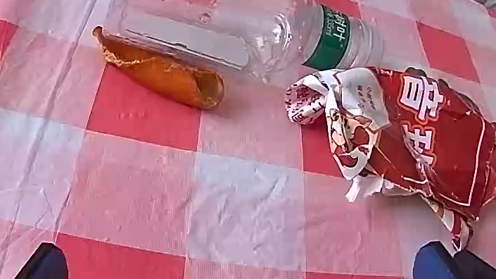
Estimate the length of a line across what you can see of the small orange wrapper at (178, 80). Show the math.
Real size ≈ 6.8 cm
Opposite edges: (102, 51), (223, 97)
Apparent size = √((223 - 102)² + (97 - 51)²) = 129 px
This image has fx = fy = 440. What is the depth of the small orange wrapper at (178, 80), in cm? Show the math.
Depth = focal length × real size / apparent size = 440 × 6.8 / 129 = 23.2 cm
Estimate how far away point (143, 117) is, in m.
0.217
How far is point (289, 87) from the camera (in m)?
0.256
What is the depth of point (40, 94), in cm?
20.4
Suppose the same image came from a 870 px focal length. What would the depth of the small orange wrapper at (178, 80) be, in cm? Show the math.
Depth = focal length × real size / apparent size = 870 × 6.8 / 129 = 45.9 cm
